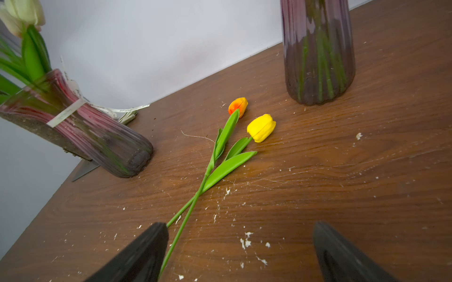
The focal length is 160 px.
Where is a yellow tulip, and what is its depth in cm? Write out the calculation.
Pixel: (261, 128)
Edge pixels: (251, 136), (272, 119)
Span in pixels = √((272 - 251)² + (136 - 119)²) = 27 px
Physical span ≈ 4.3 cm
Distance = focal length × physical span / span in pixels = 160 × 4.3 / 27 = 25.5 cm
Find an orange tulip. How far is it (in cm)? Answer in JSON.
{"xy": [237, 107], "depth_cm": 32.3}
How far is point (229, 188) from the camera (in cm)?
24.2
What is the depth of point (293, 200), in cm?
19.1
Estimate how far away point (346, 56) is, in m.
0.216
